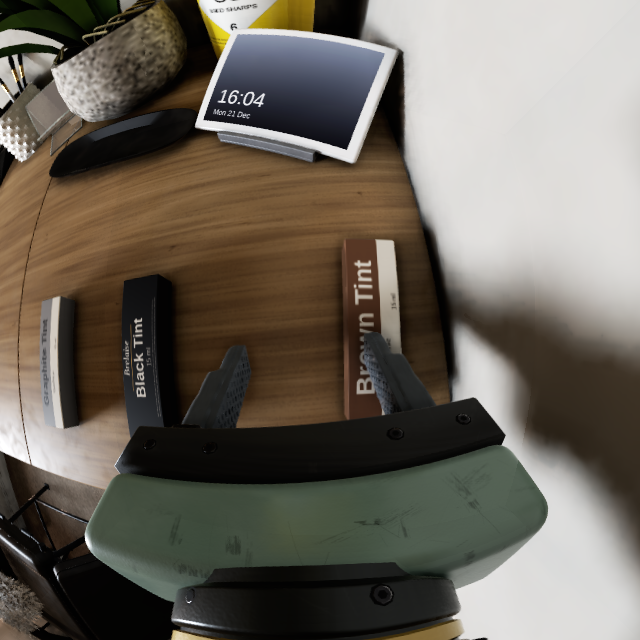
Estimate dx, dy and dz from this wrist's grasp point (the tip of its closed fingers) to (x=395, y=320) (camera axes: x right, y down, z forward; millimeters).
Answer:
(57, -20, 10)

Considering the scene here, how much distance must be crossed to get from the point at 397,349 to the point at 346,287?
0.169 feet

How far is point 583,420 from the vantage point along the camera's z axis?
0.067 m

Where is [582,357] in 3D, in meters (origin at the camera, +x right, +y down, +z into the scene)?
(0.101, 0.014, 0.070)

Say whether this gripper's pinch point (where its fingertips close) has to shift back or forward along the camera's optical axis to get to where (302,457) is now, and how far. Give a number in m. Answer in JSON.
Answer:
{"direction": "back", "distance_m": 0.100}

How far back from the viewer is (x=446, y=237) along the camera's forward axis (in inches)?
6.89

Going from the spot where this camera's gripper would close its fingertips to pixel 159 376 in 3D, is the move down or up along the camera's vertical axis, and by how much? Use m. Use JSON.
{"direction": "down", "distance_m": 0.019}

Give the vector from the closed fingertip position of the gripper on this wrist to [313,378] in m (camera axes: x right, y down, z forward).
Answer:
(0.004, 0.020, 0.024)

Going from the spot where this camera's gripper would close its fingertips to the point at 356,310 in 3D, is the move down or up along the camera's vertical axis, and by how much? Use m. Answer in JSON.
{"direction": "up", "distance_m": 0.026}

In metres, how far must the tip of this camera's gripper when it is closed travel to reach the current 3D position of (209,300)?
0.088

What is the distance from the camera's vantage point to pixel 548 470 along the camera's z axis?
82 mm

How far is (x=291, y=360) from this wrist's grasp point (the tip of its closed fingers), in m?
0.029

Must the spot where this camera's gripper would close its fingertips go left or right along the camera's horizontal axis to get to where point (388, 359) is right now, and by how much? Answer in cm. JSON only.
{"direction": "right", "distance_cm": 4.1}

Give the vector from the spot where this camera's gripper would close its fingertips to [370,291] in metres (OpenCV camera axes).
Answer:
(0.041, -0.039, 0.012)

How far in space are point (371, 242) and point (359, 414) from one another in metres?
0.113

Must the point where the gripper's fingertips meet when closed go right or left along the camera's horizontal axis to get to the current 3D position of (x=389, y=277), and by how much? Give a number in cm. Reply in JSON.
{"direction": "right", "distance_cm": 5.4}

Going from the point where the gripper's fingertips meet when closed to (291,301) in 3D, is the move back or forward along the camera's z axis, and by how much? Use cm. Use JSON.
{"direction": "forward", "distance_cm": 3.2}

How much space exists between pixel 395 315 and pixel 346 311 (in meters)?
0.032

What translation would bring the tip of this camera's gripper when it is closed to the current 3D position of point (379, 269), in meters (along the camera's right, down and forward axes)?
(0.048, -0.054, 0.015)

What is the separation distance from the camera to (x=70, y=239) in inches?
7.92
